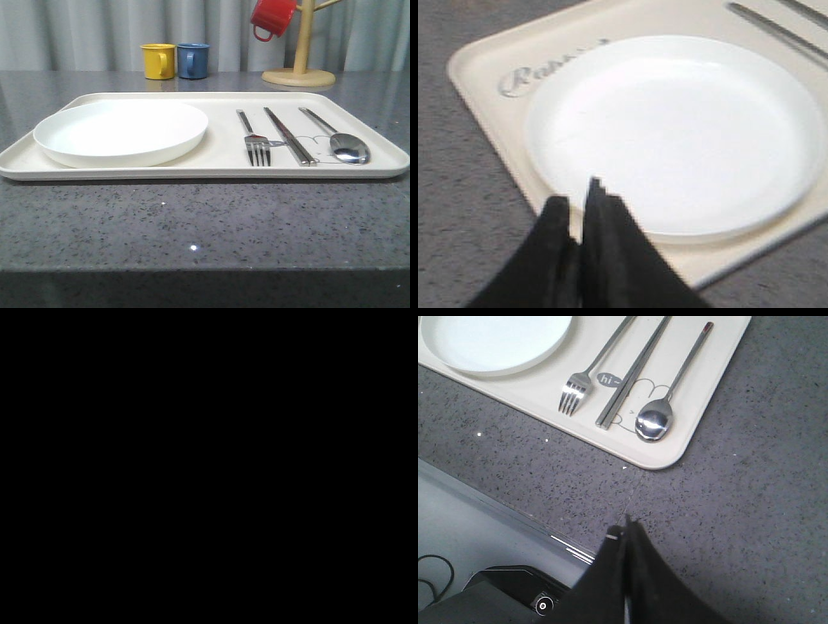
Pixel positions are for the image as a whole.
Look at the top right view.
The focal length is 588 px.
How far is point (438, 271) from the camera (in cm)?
32.5
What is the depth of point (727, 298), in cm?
29.8
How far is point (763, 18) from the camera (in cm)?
47.6
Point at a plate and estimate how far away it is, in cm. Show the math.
Position in the image: (677, 131)
Opposite edges: (545, 75), (807, 194)
Span in pixels = sqrt((807 - 545)^2 + (194 - 75)^2) = 288 px
Physical span: about 18.7 cm
Depth = focal length * physical span / span in pixels = 588 * 18.7 / 288 = 38.2 cm
